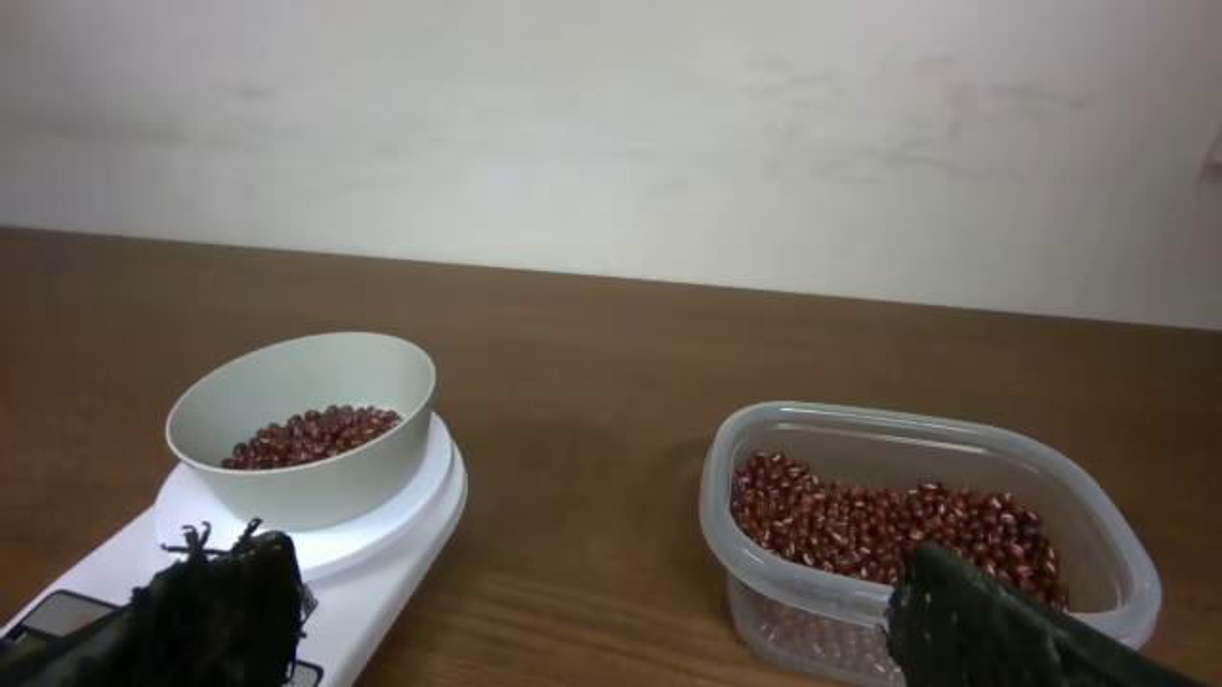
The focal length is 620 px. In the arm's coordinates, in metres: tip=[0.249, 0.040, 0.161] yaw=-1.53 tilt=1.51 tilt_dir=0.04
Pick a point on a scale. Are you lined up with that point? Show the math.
Scale: at (367, 556)
Spot straight below the gripper: below the picture
Offset right in the picture: about -0.110 m
Offset up in the picture: about 0.133 m
Picture right, in the arm's axes = (cos(yaw), sin(yaw)) = (cos(-1.53), sin(-1.53)) = (0.041, -0.999)
Picture up, in the arm's axes = (-sin(yaw), cos(yaw)) = (0.999, 0.041)
Move = offset right * picture right + offset up * picture up = -0.110 * (0.041, -0.999) + 0.133 * (0.999, 0.041) = (0.128, 0.115) m
Target = tip + move = (0.249, 0.040) + (0.128, 0.115) = (0.377, 0.155) m
Length of the move = sqrt(0.128^2 + 0.115^2) = 0.172 m
Lined up (within 0.02 m)? 0.172 >= 0.02, so no
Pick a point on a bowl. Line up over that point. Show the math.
Bowl: at (350, 369)
Spot straight below the gripper: below the picture
Offset right in the picture: about -0.147 m
Offset up in the picture: about 0.234 m
Picture right, in the arm's axes = (cos(yaw), sin(yaw)) = (cos(-1.53), sin(-1.53)) = (0.041, -0.999)
Picture up, in the arm's axes = (-sin(yaw), cos(yaw)) = (0.999, 0.041)
Move = offset right * picture right + offset up * picture up = -0.147 * (0.041, -0.999) + 0.234 * (0.999, 0.041) = (0.228, 0.156) m
Target = tip + move = (0.249, 0.040) + (0.228, 0.156) = (0.477, 0.196) m
Length of the move = sqrt(0.228^2 + 0.156^2) = 0.276 m
Lined up to begin with (within 0.02 m)? 0.276 >= 0.02, so no
